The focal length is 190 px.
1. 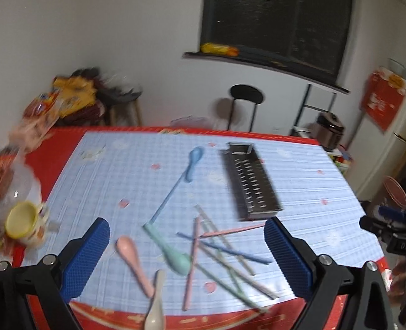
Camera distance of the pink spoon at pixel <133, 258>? About 13.5 in
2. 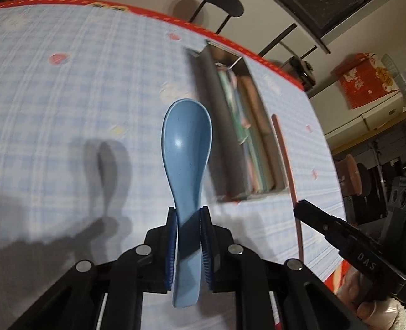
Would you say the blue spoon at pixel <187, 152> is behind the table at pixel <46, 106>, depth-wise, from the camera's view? Nope
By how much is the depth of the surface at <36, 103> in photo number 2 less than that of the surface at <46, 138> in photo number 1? 18.0 in
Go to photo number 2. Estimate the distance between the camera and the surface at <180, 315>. About 6.3 in
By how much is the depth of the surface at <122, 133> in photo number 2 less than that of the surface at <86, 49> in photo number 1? 31.9 in
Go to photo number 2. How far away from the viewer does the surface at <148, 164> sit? About 8.1 in
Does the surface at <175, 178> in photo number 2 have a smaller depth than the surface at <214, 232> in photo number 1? Yep
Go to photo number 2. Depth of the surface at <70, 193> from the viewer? About 5.9 in
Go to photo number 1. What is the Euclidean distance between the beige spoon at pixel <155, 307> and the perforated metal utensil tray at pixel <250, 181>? About 17.1 in
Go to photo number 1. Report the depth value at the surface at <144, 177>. About 21.0 in
